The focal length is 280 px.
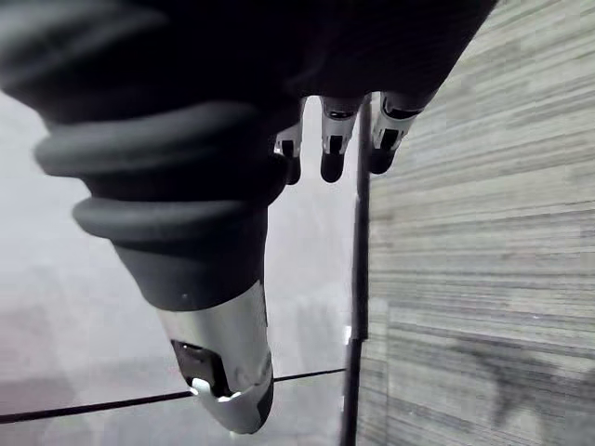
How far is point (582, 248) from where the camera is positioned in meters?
0.481

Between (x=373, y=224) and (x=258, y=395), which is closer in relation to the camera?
(x=258, y=395)

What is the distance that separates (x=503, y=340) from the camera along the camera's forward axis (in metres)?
0.532

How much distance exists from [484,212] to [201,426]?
683mm

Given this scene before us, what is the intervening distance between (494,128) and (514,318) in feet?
1.351

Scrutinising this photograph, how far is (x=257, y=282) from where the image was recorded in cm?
7.0

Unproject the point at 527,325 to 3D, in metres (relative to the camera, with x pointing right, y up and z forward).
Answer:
(0.432, -0.169, 0.510)

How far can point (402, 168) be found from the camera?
2.561 feet

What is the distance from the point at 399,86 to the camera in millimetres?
74

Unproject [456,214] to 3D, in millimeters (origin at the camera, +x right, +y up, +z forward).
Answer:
(380, 45, 648)

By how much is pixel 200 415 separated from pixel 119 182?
51.9 cm

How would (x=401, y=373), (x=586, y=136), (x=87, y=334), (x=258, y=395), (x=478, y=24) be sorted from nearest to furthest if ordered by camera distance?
(x=478, y=24)
(x=258, y=395)
(x=87, y=334)
(x=586, y=136)
(x=401, y=373)

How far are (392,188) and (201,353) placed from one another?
797mm

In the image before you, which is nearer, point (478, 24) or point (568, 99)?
point (478, 24)

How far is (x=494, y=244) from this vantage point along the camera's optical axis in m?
0.579

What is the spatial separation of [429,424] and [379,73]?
0.731 metres

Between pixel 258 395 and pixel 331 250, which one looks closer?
pixel 258 395

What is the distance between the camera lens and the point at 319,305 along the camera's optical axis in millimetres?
716

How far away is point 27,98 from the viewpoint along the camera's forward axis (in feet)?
0.135

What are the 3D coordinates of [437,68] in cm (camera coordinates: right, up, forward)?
(3.6, 4.0, 6.8)

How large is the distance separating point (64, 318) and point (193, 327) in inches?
15.33

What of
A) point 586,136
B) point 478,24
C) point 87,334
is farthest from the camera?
point 586,136

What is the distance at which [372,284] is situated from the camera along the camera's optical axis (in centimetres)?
75.9
